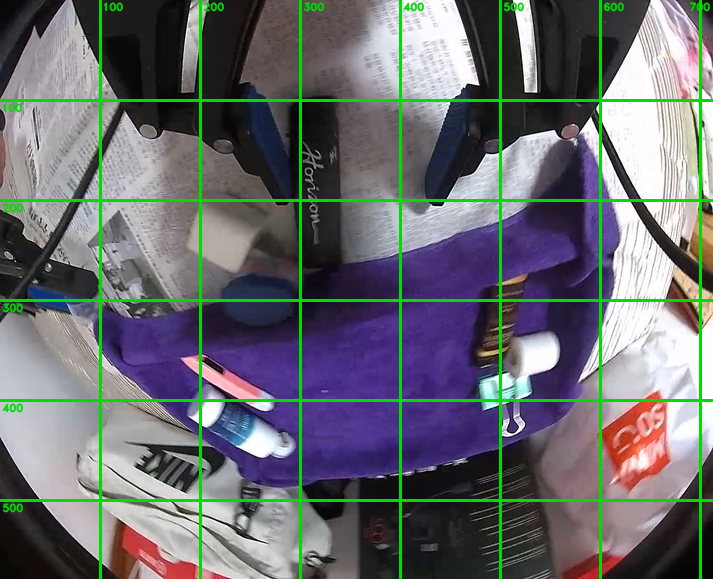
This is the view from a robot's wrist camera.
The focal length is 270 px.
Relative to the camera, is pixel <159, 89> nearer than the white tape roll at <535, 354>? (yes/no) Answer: yes
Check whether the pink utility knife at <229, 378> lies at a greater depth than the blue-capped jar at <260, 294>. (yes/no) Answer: yes
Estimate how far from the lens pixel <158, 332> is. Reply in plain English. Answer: From the viewpoint of this photo, pixel <158, 332> is 5.5 inches away.
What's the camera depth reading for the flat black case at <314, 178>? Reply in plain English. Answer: Seen from the camera, the flat black case at <314, 178> lies at a depth of 4.3 inches.
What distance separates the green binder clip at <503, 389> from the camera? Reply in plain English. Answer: From where the picture was taken, the green binder clip at <503, 389> is about 6.9 inches away.
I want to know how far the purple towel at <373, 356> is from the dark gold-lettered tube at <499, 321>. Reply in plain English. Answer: The distance from the purple towel at <373, 356> to the dark gold-lettered tube at <499, 321> is 3.2 inches.
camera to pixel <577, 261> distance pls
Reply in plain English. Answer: The distance between the lens and pixel <577, 261> is 4.0 inches.
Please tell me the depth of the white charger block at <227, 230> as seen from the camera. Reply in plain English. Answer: Seen from the camera, the white charger block at <227, 230> lies at a depth of 4.0 inches.
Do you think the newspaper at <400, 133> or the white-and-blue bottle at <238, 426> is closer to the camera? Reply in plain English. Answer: Looking at the newspaper at <400, 133> and the white-and-blue bottle at <238, 426>, the camera sits closer to the newspaper.
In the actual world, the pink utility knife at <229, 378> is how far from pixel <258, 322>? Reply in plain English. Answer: Pixel <258, 322> lies at a distance from the pink utility knife at <229, 378> of about 3.8 inches.
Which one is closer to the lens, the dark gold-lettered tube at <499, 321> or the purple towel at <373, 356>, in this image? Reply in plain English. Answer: Of the two, the dark gold-lettered tube at <499, 321> and the purple towel at <373, 356>, the one nearest the camera is the dark gold-lettered tube.
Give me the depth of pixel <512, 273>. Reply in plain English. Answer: From where the picture was taken, pixel <512, 273> is about 4.1 inches away.
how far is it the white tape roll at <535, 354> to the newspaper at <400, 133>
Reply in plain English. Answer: The white tape roll at <535, 354> and the newspaper at <400, 133> are 6.0 inches apart.
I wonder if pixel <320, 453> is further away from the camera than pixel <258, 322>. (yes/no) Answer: yes
